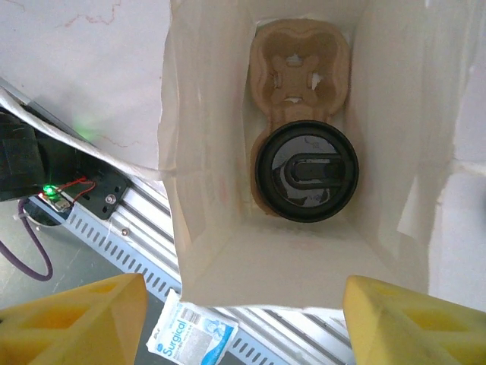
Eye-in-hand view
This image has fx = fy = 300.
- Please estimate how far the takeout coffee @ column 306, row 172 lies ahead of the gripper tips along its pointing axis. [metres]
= 0.155
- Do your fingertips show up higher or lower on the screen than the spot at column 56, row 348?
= Higher.
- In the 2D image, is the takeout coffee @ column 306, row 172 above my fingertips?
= Yes.
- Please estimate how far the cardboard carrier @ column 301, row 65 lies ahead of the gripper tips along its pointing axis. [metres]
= 0.314
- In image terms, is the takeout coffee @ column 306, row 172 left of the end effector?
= No.
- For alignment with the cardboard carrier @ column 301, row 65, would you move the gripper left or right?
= right
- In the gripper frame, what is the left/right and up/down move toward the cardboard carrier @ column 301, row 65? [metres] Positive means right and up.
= 0.067, 0.038
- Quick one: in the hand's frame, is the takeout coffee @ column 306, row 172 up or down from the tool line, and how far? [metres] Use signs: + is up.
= -0.031
